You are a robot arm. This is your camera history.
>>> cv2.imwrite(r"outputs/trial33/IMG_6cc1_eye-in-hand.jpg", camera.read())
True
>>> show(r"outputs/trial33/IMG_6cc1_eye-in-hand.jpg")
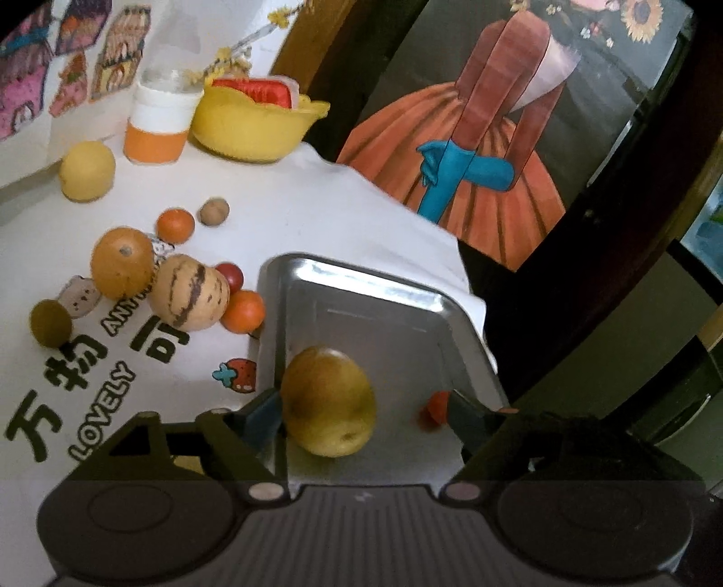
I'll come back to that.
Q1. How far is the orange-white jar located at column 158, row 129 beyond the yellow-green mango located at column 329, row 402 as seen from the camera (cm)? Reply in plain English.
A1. Close to 12.1cm.

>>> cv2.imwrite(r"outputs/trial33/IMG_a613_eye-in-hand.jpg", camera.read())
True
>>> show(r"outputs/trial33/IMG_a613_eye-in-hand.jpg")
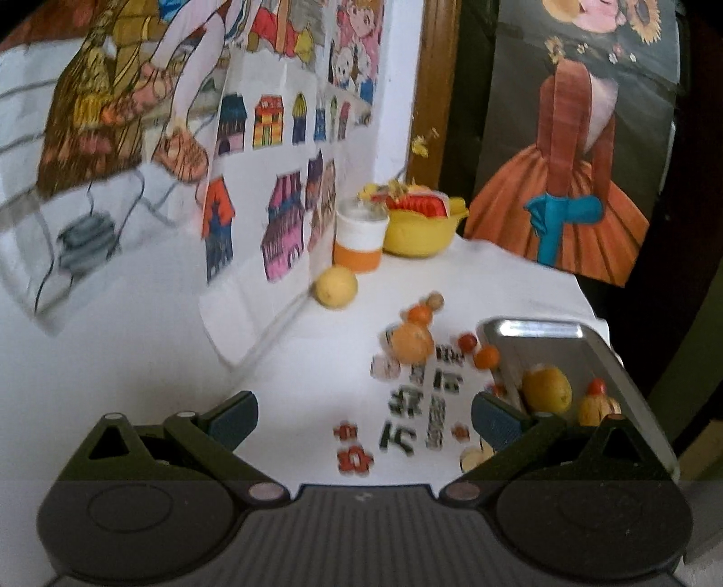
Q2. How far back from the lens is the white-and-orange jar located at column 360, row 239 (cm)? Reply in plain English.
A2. Approximately 51.5cm.

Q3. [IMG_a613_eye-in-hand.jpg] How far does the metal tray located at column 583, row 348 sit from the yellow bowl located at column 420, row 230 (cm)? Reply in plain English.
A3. About 33.4cm.

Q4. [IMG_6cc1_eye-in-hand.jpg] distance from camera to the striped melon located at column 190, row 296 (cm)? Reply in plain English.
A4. 17.1cm.

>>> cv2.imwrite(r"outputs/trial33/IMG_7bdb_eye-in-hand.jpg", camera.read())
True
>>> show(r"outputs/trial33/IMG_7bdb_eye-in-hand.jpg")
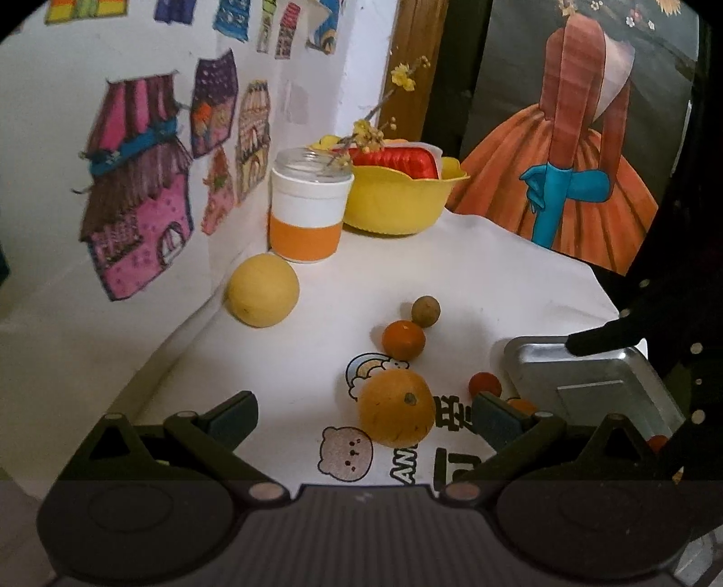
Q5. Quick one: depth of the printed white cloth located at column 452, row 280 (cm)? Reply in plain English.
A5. The printed white cloth located at column 452, row 280 sits about 38.0cm away.

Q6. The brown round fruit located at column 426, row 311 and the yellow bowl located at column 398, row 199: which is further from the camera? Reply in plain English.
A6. The yellow bowl.

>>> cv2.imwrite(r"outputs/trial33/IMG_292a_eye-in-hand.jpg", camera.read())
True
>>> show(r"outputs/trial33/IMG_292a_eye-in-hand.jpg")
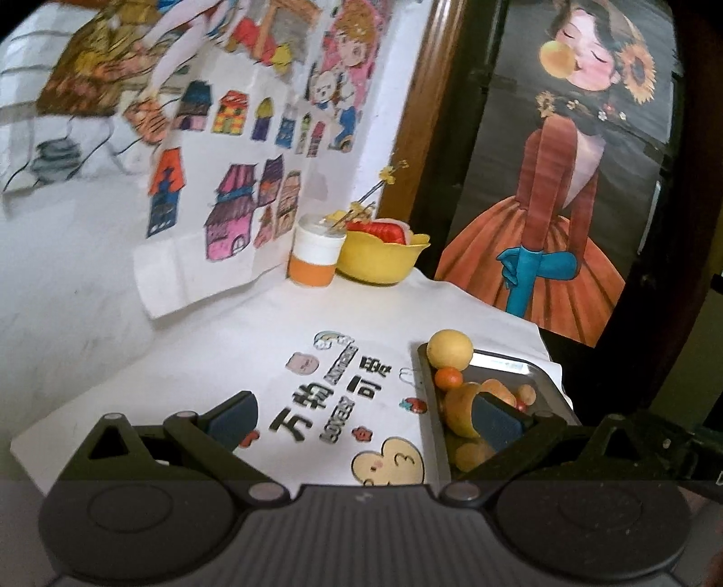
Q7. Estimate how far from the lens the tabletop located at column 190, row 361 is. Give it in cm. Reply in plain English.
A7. 30.4cm from the camera.

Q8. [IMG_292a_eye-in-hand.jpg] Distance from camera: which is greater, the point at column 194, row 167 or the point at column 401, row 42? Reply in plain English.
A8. It's the point at column 401, row 42.

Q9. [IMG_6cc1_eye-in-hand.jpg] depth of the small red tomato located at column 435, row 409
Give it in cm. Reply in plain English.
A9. About 23.4cm.

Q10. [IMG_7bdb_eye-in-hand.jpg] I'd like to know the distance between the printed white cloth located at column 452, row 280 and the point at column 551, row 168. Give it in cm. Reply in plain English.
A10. About 55.8cm.

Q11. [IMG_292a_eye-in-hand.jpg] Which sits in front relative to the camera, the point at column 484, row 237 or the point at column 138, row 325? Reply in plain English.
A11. Going with the point at column 138, row 325.

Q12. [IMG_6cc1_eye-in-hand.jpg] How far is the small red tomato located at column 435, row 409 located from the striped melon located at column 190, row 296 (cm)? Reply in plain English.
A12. It's about 18.1cm.

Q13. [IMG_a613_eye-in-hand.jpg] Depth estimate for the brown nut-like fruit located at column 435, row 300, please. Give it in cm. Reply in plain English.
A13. 47.1cm, roughly.

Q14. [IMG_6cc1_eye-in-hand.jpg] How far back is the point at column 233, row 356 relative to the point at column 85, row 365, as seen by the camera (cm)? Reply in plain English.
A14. Something like 6.2cm.

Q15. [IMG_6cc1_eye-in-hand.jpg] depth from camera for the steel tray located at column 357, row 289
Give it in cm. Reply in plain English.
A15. 31.5cm or so.

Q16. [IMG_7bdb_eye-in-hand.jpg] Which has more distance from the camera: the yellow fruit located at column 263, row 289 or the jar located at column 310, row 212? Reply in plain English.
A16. That's the jar.

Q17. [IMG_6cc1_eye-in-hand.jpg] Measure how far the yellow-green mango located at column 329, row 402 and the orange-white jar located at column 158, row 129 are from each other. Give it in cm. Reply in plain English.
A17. They're about 34.3cm apart.

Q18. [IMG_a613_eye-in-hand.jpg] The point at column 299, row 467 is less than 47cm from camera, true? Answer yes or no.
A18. Yes.

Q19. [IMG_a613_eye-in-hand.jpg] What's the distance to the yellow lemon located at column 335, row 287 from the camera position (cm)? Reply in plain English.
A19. The camera is 43.6cm from the yellow lemon located at column 335, row 287.

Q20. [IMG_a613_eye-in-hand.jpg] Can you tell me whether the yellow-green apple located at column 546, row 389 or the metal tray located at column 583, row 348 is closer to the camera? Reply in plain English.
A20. The yellow-green apple, by the look of it.

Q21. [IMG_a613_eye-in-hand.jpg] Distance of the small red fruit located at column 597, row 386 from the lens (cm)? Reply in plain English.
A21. Somewhere near 33.7cm.

